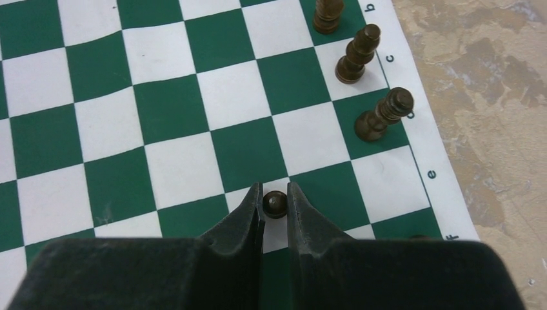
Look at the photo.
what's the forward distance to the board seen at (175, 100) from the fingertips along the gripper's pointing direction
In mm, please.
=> For the fingertips to be even with the board seen at (175, 100), the arm must advance 48 mm.
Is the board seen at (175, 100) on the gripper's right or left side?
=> The board seen at (175, 100) is positioned to the gripper's left.
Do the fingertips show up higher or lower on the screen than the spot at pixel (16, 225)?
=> In the frame, the fingertips appear higher than the spot at pixel (16, 225).
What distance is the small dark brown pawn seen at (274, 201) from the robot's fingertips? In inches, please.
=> Straight-line range from the fingertips to the small dark brown pawn seen at (274, 201): 0.4 in.
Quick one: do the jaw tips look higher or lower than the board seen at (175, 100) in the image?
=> In the image, the jaw tips appear lower than the board seen at (175, 100).
